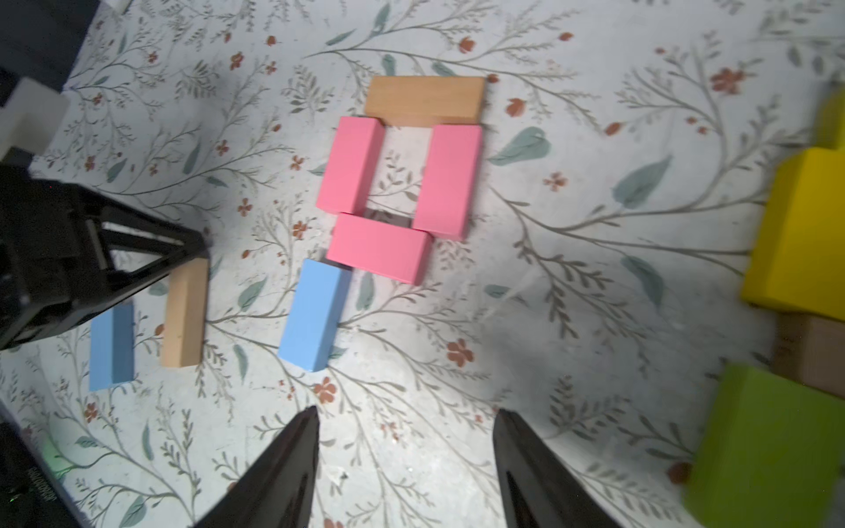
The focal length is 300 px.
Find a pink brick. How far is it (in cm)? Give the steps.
Location: (388, 250)
Edge pixels: (373, 272), (387, 224)
Apparent size = sqrt((387 - 373)^2 + (272 - 224)^2) = 50 px
True size: about 2.8 cm
Distance = focal length * true size / apparent size = 300 * 2.8 / 50 = 16.8 cm
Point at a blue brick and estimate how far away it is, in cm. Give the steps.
Location: (324, 281)
Edge pixels: (290, 309), (337, 322)
Apparent size = sqrt((337 - 290)^2 + (322 - 309)^2) = 49 px
True size: about 3.1 cm
Distance = focal length * true size / apparent size = 300 * 3.1 / 49 = 19.0 cm
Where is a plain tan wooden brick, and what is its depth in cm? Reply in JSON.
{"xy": [189, 277], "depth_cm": 22.2}
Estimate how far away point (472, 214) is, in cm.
17.4
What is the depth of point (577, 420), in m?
0.141
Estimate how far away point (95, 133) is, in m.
0.328
